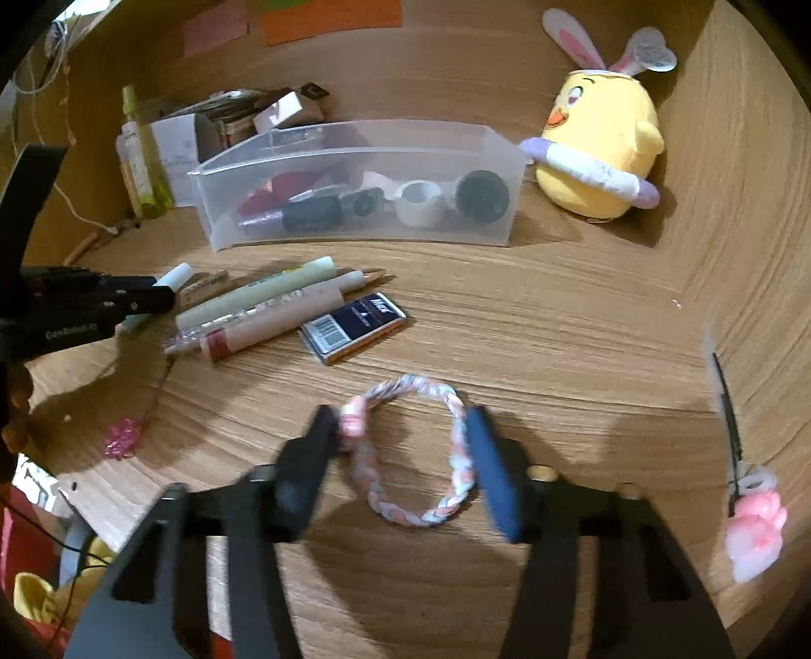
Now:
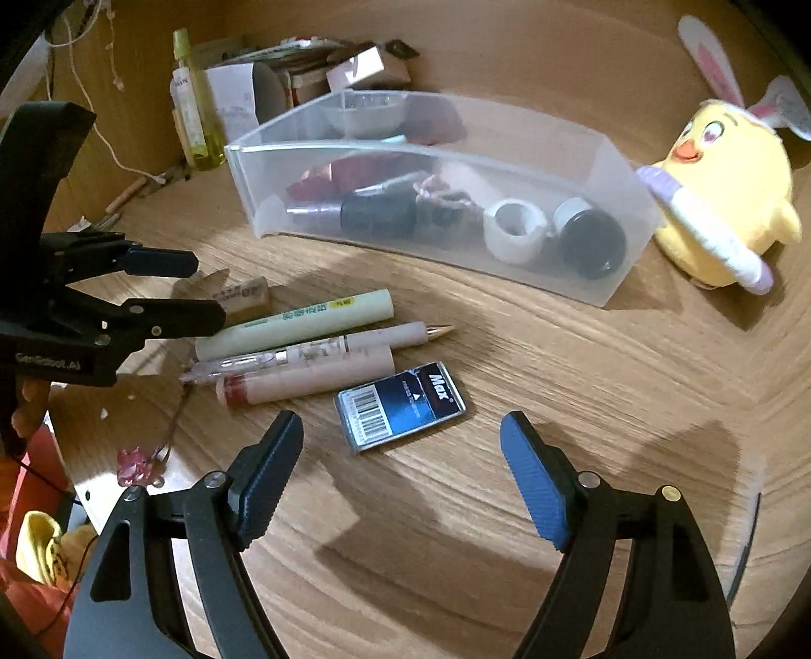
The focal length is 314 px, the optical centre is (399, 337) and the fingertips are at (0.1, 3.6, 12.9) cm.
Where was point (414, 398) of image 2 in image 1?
[362, 315]
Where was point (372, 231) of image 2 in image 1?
[309, 225]
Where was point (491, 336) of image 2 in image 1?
[416, 275]
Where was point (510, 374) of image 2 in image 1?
[437, 295]
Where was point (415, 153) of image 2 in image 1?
[337, 154]
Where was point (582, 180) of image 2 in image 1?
[470, 157]
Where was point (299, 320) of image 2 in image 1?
[262, 285]
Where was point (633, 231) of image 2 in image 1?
[510, 177]
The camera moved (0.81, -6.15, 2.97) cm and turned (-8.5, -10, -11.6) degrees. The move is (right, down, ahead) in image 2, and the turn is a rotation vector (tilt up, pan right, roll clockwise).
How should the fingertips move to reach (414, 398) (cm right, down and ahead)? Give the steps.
Same point in image 1: (362, 315)
Lens distortion: small
With the camera's turn undone = (362, 315) rotated by (8.5, 10, 11.6) degrees = (427, 266)
Disparity in y = 266 − 398 = -132 px
Pixels from centre = 266 − 337 = -71 px
Depth = (focal length × move down − pixels from centre × move ahead) ÷ disparity = (314 × (-6.15) − (-71) × 2.97) ÷ (-132) = (-1931.1 − (-210.87)) ÷ (-132) = -1720.23 ÷ (-132) = 13.0 cm
Right of the camera = (x − centre x) × depth ÷ focal length = (414 − 399) × 13.0 ÷ 314 = 0.6 cm
Down from the camera = (y − centre y) × depth ÷ focal length = (398 − 337) × 13.0 ÷ 314 = 2.5 cm
Offset = (right, down, depth) − fingertips = (0.6, 2.5, 13.0) − (0.1, 3.6, 12.9) = (0.5, -1.1, 0.1) cm
Between the fingers? maybe
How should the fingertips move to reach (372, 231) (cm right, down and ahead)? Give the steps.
Same point in image 1: (309, 225)
Lens distortion: too large to triangulate
Estimated depth ≈ 18.6 cm
Right of the camera ≈ -1.7 cm
Down from the camera ≈ -6.6 cm
Offset = (right, down, depth) − fingertips = (-1.7, -6.6, 18.6) − (0.1, 3.6, 12.9) = (-1.8, -10.2, 5.7) cm
Between the fingers? no
